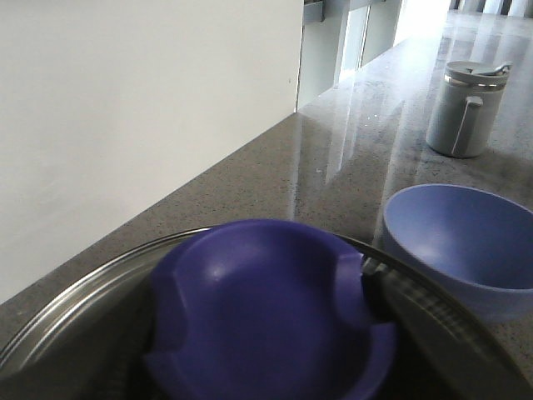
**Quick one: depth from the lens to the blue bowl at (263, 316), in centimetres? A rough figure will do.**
11

